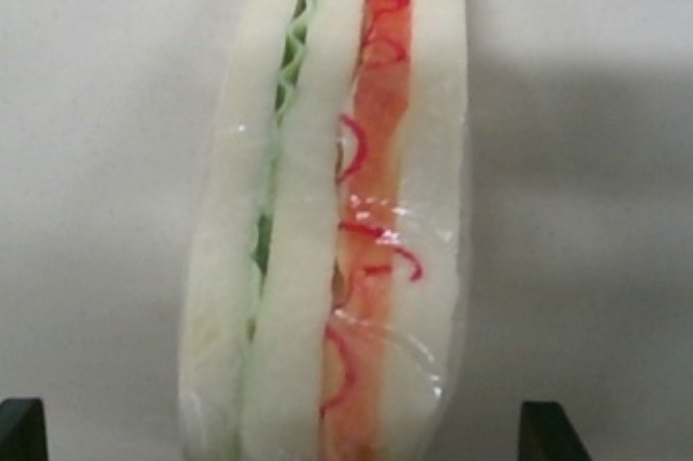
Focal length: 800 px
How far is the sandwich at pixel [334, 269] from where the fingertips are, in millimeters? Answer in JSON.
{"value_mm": 44}
